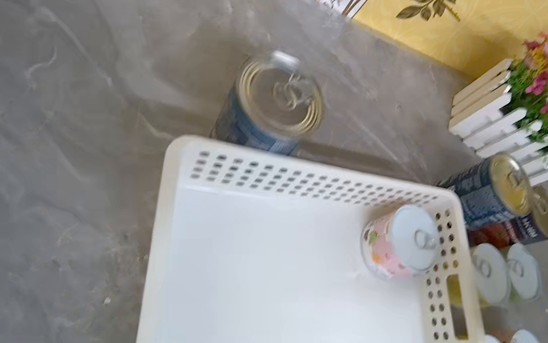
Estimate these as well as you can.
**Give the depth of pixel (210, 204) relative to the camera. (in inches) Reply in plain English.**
The estimated depth of pixel (210, 204) from the camera is 14.4 inches.

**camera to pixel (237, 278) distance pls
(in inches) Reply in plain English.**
Seen from the camera, pixel (237, 278) lies at a depth of 13.9 inches.

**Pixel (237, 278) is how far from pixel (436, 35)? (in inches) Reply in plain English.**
Taking depth into account, pixel (436, 35) and pixel (237, 278) are 21.7 inches apart.

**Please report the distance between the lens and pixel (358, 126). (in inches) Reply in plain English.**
The camera depth at pixel (358, 126) is 19.2 inches.

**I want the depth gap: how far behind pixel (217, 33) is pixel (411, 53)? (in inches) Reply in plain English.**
The difference in camera distance, pixel (411, 53) minus pixel (217, 33), is 5.9 inches.

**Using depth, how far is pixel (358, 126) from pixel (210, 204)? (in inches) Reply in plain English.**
Pixel (210, 204) lies at a distance from pixel (358, 126) of about 9.6 inches.

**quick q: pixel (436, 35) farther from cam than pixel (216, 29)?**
Yes.

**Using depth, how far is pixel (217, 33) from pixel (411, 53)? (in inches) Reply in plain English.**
Measured point to point, pixel (217, 33) and pixel (411, 53) are 14.3 inches apart.

